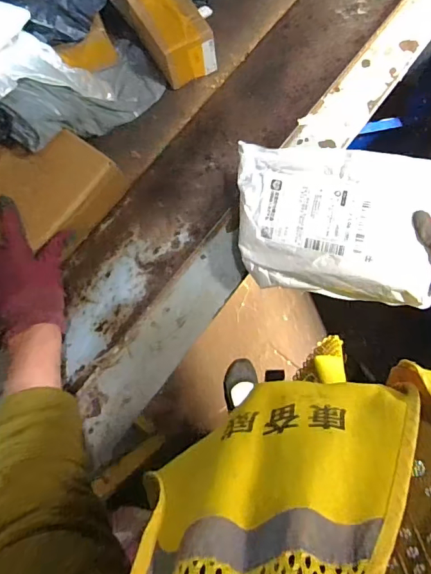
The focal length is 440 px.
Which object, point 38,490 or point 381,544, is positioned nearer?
point 381,544

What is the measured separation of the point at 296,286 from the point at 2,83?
39.1 centimetres

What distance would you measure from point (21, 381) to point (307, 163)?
36.3 cm

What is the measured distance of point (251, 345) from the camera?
1340mm

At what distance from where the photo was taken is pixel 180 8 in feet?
1.93

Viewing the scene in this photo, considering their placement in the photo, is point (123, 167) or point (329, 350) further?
point (123, 167)

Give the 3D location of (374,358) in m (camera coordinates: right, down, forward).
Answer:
(0.443, 0.184, 1.207)

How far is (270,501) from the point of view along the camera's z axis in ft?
0.93

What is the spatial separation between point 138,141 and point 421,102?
0.49 m

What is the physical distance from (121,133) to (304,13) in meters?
0.35

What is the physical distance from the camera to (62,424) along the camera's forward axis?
0.48m

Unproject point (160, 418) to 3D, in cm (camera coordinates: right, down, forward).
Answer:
(-13.5, 33.7, 130.9)

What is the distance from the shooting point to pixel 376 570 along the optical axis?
0.763 feet

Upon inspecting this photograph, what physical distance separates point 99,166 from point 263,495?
42.2 centimetres

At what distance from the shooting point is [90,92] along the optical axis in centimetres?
59.8

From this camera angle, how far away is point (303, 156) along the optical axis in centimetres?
44.7

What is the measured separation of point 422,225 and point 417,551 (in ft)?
0.98

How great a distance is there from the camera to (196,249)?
0.55 meters

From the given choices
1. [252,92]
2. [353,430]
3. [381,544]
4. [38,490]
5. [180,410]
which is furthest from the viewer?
[180,410]

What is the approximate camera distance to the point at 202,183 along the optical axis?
58.3 centimetres

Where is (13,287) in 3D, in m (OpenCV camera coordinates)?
(-0.221, -0.009, 0.540)

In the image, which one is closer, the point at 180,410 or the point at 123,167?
the point at 123,167

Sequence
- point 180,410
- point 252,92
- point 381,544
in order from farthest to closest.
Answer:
point 180,410 > point 252,92 > point 381,544
